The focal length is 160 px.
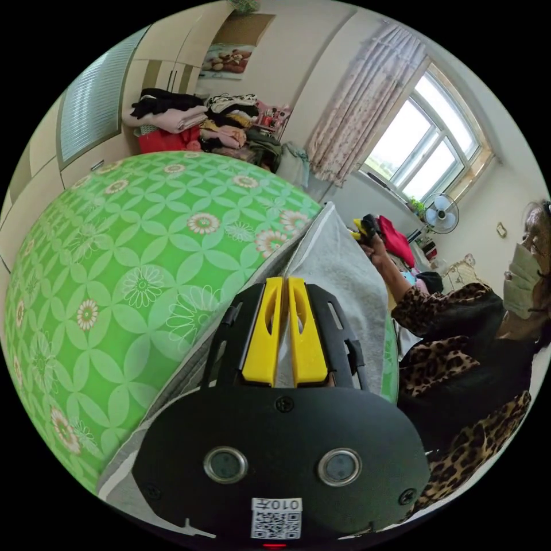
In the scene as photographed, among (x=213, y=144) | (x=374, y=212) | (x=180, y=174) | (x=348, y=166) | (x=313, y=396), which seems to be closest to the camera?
(x=313, y=396)

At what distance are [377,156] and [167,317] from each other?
9.984 feet

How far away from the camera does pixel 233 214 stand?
15.16 inches

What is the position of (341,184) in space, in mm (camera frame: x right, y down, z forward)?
(829, -1246, 1761)

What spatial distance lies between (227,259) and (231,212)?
15.5cm

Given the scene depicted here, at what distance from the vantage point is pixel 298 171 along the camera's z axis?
1.47m

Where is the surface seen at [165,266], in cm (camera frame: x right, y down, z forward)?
(-20.6, -2.8, 25.3)

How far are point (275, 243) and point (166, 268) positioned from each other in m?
0.25

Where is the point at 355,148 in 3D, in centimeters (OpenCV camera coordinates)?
(90.3, -152.8, 134.9)

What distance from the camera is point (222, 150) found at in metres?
1.12

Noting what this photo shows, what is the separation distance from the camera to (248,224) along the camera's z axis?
15.26 inches

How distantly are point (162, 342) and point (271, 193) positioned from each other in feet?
1.74

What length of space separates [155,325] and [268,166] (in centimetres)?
178.2

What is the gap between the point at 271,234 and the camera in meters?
0.40

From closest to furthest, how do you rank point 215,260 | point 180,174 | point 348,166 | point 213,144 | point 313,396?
point 313,396
point 215,260
point 180,174
point 213,144
point 348,166

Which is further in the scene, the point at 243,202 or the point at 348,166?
the point at 348,166

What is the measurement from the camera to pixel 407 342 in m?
0.86

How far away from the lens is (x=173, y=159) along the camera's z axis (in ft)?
1.46

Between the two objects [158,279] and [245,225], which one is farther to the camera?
[245,225]

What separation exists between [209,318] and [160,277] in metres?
0.12

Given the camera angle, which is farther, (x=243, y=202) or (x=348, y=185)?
(x=348, y=185)

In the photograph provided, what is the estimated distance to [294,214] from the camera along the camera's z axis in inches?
19.16

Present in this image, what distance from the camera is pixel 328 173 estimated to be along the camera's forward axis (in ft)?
5.31
